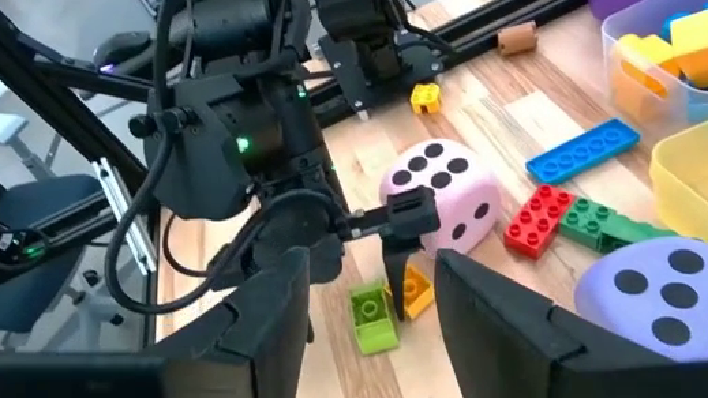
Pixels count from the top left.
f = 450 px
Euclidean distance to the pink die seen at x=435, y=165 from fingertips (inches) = 10.8
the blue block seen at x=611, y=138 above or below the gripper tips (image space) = above
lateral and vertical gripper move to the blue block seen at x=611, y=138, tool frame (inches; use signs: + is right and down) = 9.8, 1.7
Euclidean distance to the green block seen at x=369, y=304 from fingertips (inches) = 11.4
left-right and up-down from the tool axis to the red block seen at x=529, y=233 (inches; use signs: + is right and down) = 6.1, 4.3
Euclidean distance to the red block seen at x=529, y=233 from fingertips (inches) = 12.0
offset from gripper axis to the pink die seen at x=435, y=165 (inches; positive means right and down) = 2.9, 2.2
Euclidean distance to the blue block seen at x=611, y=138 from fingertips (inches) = 15.7
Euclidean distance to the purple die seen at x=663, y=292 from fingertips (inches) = 9.3
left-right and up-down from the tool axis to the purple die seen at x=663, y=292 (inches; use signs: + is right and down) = 7.1, 3.5
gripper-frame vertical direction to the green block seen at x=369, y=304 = down
